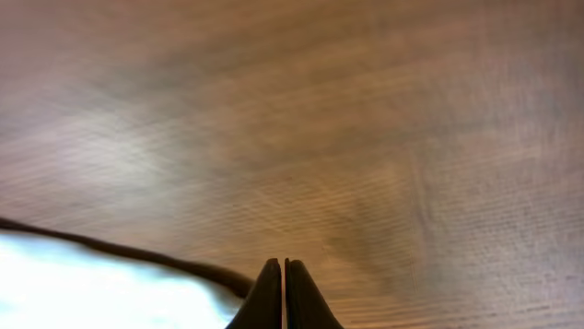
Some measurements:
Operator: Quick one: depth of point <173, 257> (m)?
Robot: roughly 0.131m
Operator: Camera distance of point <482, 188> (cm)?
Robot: roughly 11.3cm
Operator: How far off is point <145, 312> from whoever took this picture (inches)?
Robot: roughly 5.4in
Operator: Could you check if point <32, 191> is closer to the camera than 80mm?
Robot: no
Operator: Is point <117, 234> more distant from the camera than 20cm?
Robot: no
